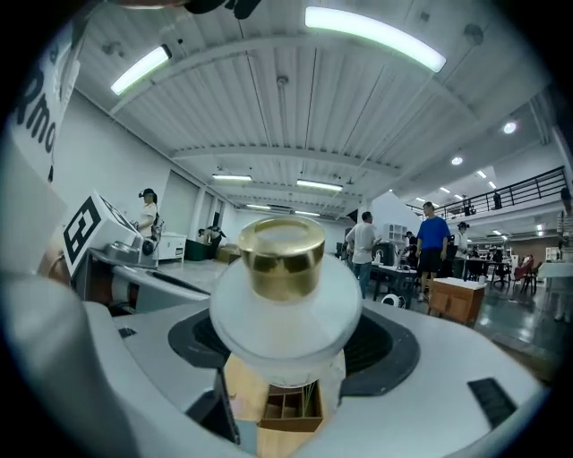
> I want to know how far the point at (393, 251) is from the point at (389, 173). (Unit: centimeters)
Estimated: 202.3cm.
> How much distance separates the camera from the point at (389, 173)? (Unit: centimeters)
About 232.8cm from the camera.
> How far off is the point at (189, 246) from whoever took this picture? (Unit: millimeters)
3470mm.
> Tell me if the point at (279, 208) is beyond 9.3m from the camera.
No
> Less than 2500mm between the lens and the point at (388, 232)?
No
